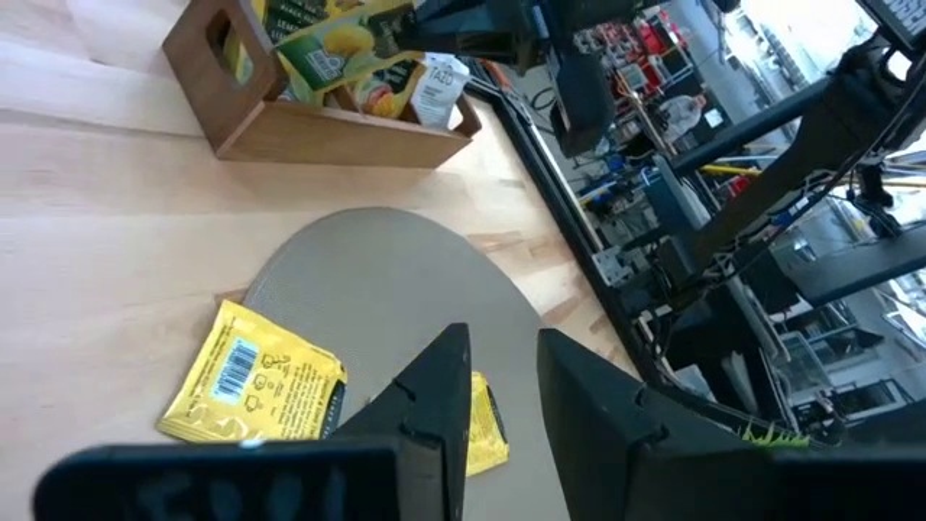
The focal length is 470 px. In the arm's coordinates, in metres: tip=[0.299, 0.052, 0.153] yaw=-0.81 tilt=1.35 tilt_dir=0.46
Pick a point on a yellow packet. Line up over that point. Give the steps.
Yellow packet: pixel (262, 391)
Where the gripper would land: (171, 503)
Gap right in the image ≈ 0.013 m
Gap up in the image ≈ 0.050 m
Image right, in the arm's axes = (cos(yaw), sin(yaw)) = (cos(-0.81), sin(-0.81)) = (0.689, -0.724)
Image up, in the arm's axes = (-sin(yaw), cos(yaw)) = (0.724, 0.689)
Move = gap right × image right + gap up × image up = 0.013 × (0.689, -0.724) + 0.050 × (0.724, 0.689) = (0.045, 0.025) m
Target = tip + move = (0.299, 0.052) + (0.045, 0.025) = (0.344, 0.077) m
Length of the move = √(0.045² + 0.025²) = 0.051 m
Lined up before the move (within 0.02 m)? 0.051 ≥ 0.02, so no
